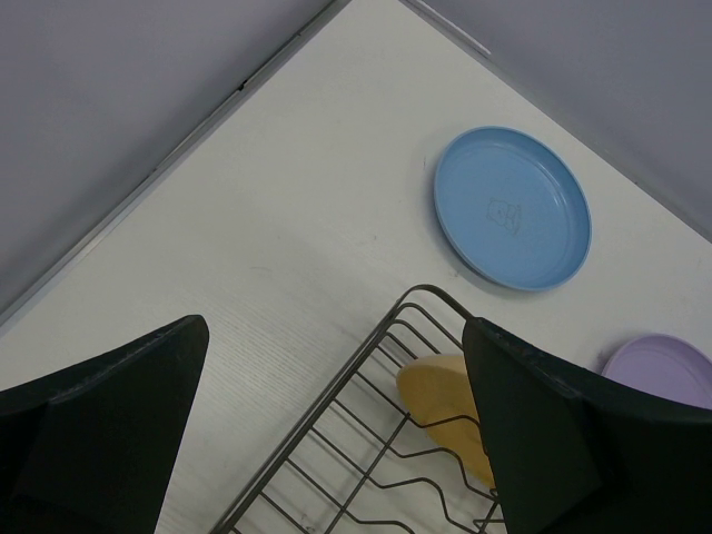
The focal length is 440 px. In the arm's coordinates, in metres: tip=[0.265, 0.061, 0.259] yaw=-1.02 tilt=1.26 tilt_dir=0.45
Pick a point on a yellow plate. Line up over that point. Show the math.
Yellow plate: at (434, 384)
Where the gripper would land: (262, 391)
Error right in the picture ≈ 0.113 m
Error up in the picture ≈ 0.000 m
Picture right, in the arm's axes = (cos(yaw), sin(yaw)) = (cos(-1.02), sin(-1.02)) = (0.523, -0.852)
Picture up, in the arm's axes = (-sin(yaw), cos(yaw)) = (0.852, 0.523)
Move = error right × picture right + error up × picture up = 0.113 × (0.523, -0.852) + 0.000 × (0.852, 0.523) = (0.059, -0.096) m
Goal = tip + move = (0.265, 0.061) + (0.059, -0.096) = (0.324, -0.035) m
Length of the move = √(0.059² + (-0.096)²) = 0.113 m
Lined up already (within 0.02 m)? 0.113 ≥ 0.02, so no
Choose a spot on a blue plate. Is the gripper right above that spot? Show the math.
Blue plate: at (510, 203)
Where the gripper would land: (262, 391)
Error right in the picture ≈ 0.267 m
Error up in the picture ≈ 0.220 m
Picture right, in the arm's axes = (cos(yaw), sin(yaw)) = (cos(-1.02), sin(-1.02)) = (0.523, -0.852)
Picture up, in the arm's axes = (-sin(yaw), cos(yaw)) = (0.852, 0.523)
Move = error right × picture right + error up × picture up = 0.267 × (0.523, -0.852) + 0.220 × (0.852, 0.523) = (0.327, -0.112) m
Goal = tip + move = (0.265, 0.061) + (0.327, -0.112) = (0.592, -0.051) m
Length of the move = √(0.327² + (-0.112)²) = 0.346 m
Lined up (within 0.02 m)? 0.346 ≥ 0.02, so no
